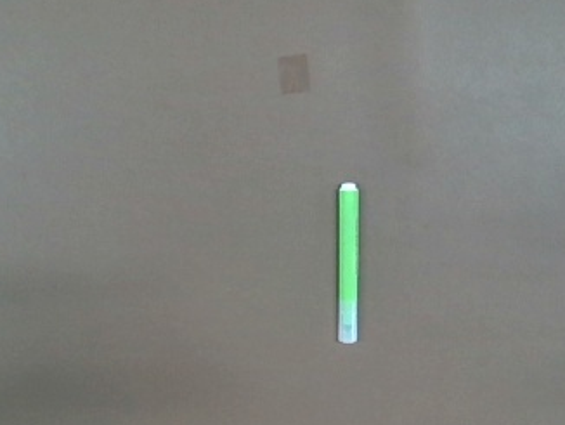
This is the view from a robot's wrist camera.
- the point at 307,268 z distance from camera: 55.8 cm
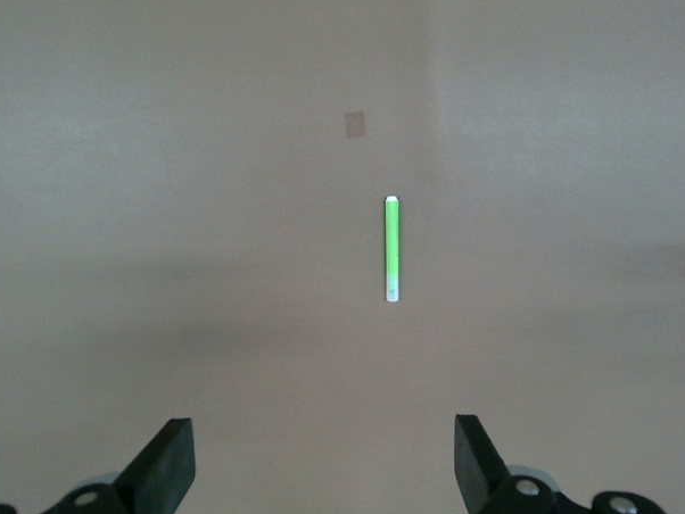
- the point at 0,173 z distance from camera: 55.0 cm
